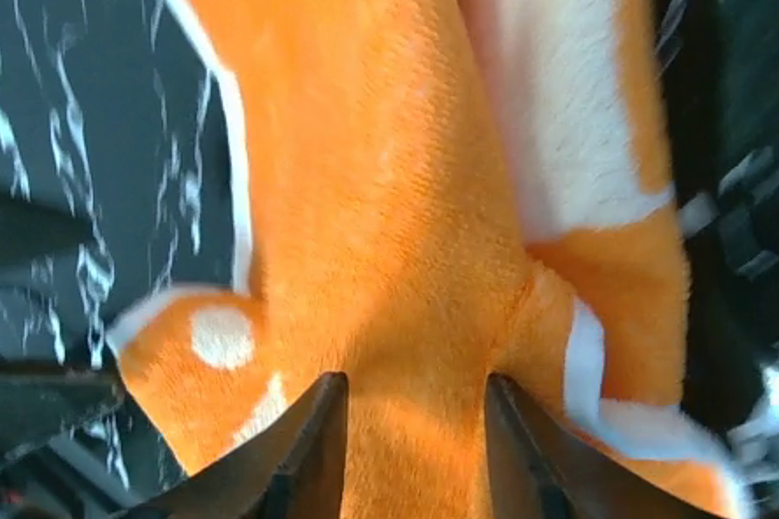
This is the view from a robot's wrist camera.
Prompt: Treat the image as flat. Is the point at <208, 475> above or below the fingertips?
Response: below

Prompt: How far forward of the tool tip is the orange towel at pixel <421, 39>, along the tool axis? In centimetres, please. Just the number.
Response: 4.3

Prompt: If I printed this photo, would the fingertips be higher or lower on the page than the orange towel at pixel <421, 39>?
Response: lower

